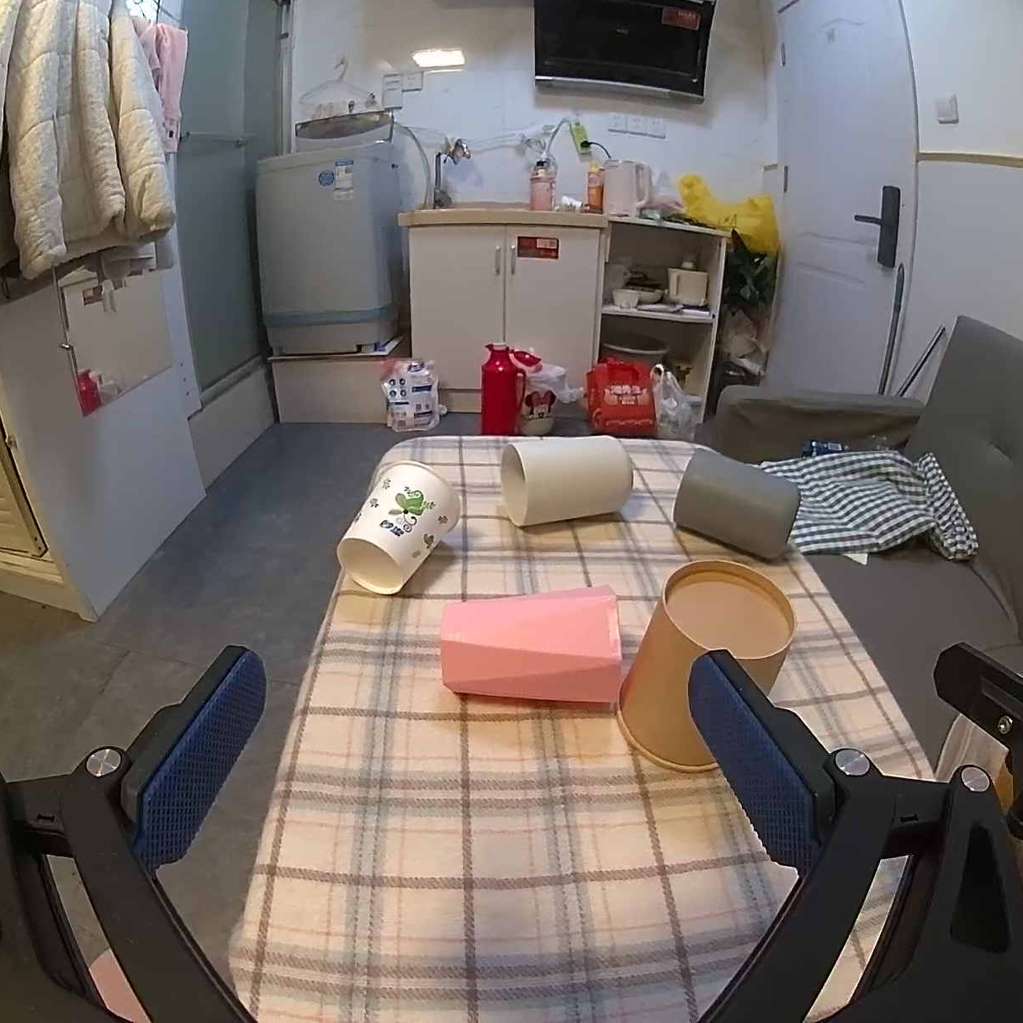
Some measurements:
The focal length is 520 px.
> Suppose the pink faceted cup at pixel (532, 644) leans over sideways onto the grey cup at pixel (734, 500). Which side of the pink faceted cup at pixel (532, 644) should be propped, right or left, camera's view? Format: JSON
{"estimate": "right"}
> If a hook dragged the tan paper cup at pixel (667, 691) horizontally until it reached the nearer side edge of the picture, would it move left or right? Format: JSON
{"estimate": "right"}
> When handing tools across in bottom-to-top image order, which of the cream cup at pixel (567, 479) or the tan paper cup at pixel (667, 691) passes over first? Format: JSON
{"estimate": "the tan paper cup"}
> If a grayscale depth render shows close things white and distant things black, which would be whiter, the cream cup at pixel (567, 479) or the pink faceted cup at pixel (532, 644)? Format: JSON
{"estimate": "the pink faceted cup"}
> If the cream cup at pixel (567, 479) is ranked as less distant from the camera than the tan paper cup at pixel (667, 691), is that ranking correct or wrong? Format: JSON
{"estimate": "wrong"}
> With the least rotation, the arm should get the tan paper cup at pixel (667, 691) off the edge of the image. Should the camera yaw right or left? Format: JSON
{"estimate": "left"}
